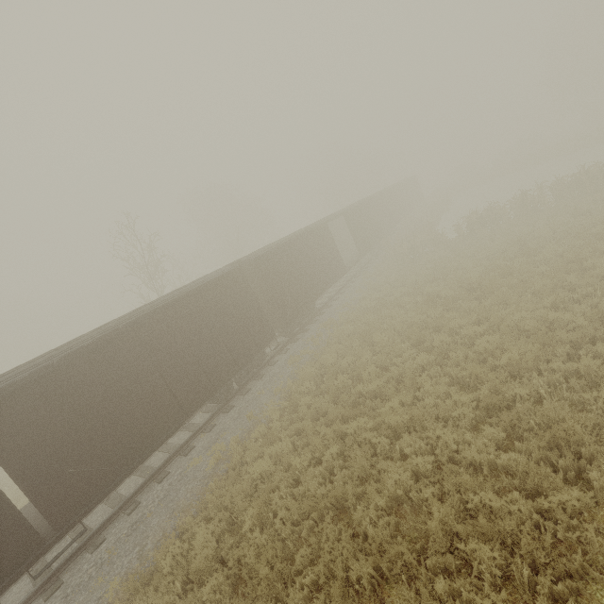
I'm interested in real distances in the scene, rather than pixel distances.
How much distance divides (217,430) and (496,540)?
868 centimetres

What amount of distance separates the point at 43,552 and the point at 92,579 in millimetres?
1375

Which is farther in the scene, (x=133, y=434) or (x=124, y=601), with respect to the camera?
(x=133, y=434)

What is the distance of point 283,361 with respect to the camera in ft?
46.2

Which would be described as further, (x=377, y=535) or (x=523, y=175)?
(x=523, y=175)

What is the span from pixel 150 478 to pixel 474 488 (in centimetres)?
920

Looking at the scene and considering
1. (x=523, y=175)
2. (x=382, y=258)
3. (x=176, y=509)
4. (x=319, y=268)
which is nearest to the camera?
(x=176, y=509)

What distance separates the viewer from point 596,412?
5730 millimetres

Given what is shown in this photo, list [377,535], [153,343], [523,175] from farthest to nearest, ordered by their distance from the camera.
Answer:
[523,175], [153,343], [377,535]

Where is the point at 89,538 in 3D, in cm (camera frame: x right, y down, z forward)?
(-573, 637, 813)

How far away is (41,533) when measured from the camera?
23.9 ft

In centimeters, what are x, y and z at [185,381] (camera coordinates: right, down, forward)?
(-393, 269, 1019)

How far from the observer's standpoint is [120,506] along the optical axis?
8781mm

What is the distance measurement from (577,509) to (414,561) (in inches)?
101

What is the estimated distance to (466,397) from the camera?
718 cm

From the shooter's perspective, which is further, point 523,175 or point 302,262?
point 523,175

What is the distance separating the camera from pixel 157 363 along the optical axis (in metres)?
9.60

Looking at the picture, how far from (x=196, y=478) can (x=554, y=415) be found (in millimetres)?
9243

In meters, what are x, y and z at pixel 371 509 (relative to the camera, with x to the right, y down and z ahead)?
(1.37, 4.08, 5.95)

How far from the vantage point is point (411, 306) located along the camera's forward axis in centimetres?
1445

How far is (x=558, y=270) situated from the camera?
36.5ft

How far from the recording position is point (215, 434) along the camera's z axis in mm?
10695
